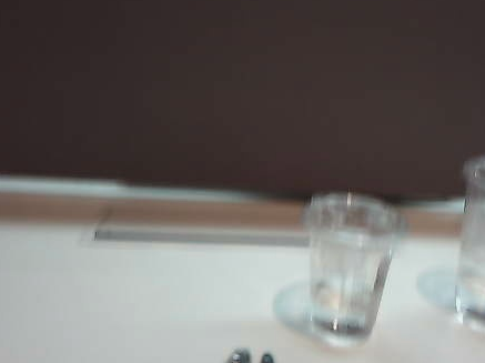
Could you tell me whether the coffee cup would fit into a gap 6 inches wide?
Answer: Yes
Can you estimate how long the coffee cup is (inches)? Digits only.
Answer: 5
